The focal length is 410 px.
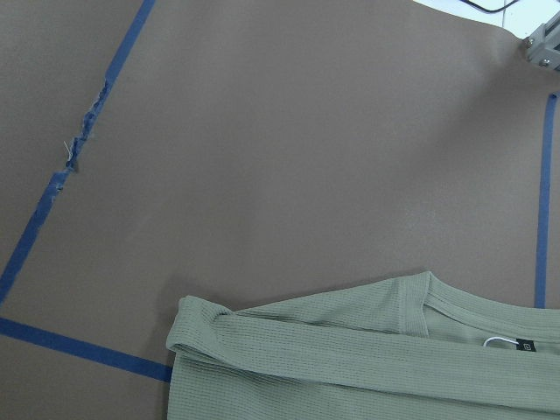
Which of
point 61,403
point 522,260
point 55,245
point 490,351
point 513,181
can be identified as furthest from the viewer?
point 513,181

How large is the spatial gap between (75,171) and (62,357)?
133mm

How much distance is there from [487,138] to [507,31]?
0.449 ft

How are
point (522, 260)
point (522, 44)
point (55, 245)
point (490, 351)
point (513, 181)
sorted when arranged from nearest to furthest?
point (55, 245), point (490, 351), point (522, 260), point (513, 181), point (522, 44)

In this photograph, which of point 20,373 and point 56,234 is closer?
point 20,373

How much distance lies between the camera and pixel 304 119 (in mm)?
354

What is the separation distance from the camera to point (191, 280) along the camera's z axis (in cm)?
29.7

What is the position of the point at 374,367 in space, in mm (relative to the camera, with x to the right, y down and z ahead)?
(69, 113, 297)

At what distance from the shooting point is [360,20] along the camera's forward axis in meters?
0.399

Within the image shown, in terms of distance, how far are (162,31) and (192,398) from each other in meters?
0.300

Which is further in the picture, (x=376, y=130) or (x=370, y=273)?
(x=376, y=130)

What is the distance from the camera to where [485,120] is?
38.6 centimetres

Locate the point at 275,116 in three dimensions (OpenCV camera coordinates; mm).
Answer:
(-5, -82, 350)

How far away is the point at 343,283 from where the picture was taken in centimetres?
31.4

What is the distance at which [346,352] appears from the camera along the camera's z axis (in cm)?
29.7

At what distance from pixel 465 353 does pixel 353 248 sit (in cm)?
11.6

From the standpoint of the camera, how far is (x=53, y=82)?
327mm

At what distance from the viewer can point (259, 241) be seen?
314mm

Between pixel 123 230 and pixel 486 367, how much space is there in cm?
29.3

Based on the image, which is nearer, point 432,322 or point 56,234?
point 56,234

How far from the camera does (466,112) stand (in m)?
0.386

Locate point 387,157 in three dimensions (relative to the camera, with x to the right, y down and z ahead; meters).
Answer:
(0.093, -0.048, 0.356)

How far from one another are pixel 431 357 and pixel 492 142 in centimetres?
20.8
